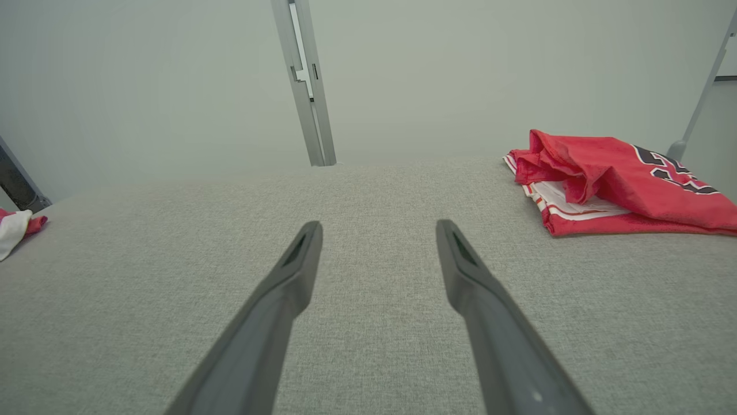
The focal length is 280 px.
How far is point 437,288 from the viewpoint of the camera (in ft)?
0.77

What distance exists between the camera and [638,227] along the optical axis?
0.26 meters

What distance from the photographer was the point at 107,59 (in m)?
0.70

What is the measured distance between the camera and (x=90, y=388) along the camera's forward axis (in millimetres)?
197

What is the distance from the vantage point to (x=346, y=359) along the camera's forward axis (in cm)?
19.4

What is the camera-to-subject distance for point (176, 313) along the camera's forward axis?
23.9 centimetres

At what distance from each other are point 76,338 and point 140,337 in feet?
0.22

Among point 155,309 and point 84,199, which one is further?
point 84,199

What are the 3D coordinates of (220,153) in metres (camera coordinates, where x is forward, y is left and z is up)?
(0.826, 0.431, 0.155)

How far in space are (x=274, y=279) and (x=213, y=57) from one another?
80.8cm

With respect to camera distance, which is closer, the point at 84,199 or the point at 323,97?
the point at 84,199

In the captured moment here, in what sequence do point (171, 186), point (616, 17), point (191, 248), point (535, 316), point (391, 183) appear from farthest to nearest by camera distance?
point (616, 17) → point (171, 186) → point (391, 183) → point (191, 248) → point (535, 316)

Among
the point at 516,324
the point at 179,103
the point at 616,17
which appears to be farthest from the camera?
the point at 179,103

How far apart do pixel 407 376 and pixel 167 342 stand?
187 millimetres

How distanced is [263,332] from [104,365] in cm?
24.7

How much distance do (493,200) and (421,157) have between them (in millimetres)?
486

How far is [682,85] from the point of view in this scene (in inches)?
25.75

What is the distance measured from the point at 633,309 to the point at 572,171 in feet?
0.43

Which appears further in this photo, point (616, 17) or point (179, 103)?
point (179, 103)

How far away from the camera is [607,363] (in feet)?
0.57

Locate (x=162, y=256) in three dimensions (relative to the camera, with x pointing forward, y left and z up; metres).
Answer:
(0.304, 0.222, -0.054)

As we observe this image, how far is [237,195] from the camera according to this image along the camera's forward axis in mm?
412

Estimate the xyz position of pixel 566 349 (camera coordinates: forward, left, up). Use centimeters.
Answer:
(18.5, -13.2, -9.5)
